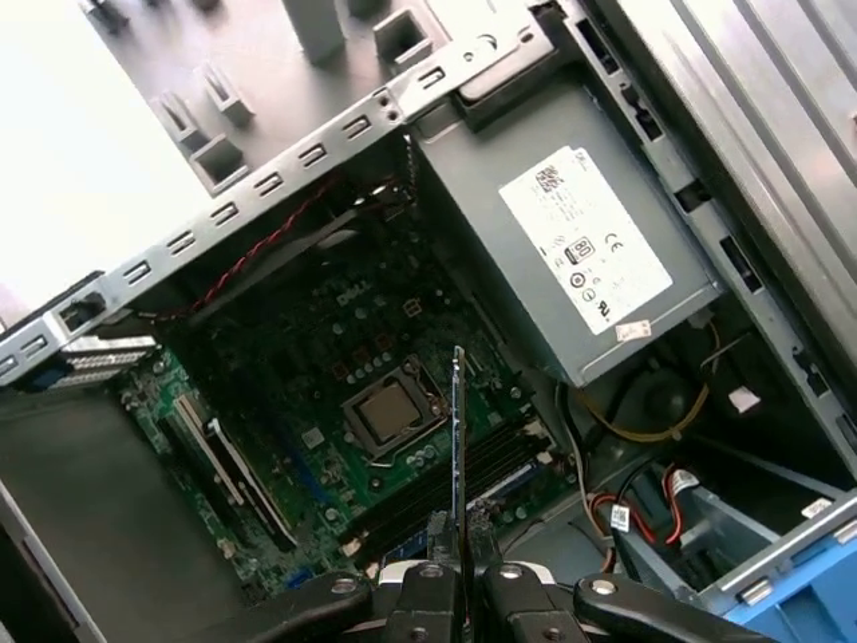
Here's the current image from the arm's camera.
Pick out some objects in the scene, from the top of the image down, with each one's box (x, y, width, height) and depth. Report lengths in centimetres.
1. gray power supply: [420, 80, 299, 306], 23.5 cm
2. green motherboard: [119, 212, 450, 388], 37.7 cm
3. yellow cable: [574, 323, 146, 120], 33.8 cm
4. computer processor: [343, 355, 106, 104], 37.1 cm
5. blue plastic part: [31, 368, 40, 23], 25.1 cm
6. black RAM slot: [155, 417, 94, 128], 37.4 cm
7. black RAM slot: [340, 426, 206, 139], 37.1 cm
8. blue plastic part: [383, 530, 44, 34], 36.3 cm
9. blue plastic part: [724, 536, 133, 107], 22.6 cm
10. blue plastic part: [285, 568, 28, 21], 36.9 cm

